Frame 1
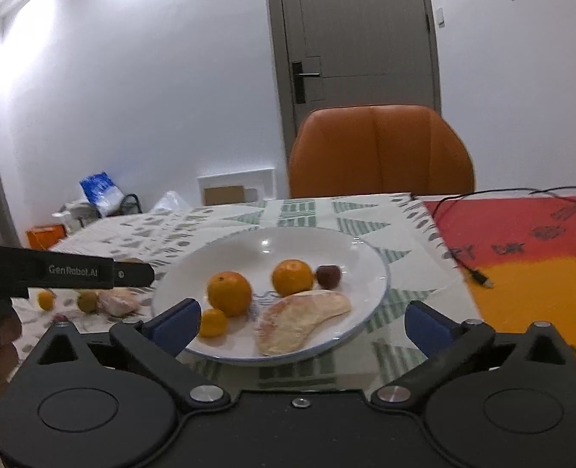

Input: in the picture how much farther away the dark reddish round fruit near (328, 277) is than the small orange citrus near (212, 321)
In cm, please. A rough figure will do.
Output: 5 centimetres.
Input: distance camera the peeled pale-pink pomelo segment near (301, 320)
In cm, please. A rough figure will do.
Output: 25 centimetres.
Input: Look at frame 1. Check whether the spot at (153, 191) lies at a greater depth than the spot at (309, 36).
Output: Yes.
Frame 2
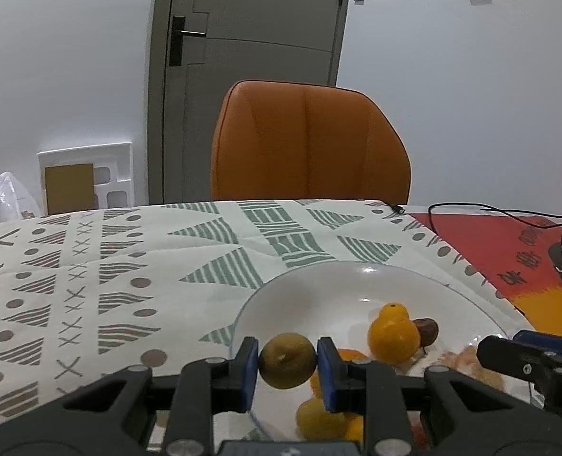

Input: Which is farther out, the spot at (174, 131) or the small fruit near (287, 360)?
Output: The spot at (174, 131).
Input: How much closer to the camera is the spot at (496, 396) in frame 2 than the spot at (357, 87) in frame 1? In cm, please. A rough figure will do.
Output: 148 centimetres.
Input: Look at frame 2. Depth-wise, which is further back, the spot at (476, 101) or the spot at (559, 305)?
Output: The spot at (476, 101).
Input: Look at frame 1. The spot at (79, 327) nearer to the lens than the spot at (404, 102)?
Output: Yes.
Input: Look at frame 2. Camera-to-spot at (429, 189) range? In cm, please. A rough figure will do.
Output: 115 centimetres.
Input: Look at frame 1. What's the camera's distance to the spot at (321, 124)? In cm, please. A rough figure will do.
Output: 77 centimetres.
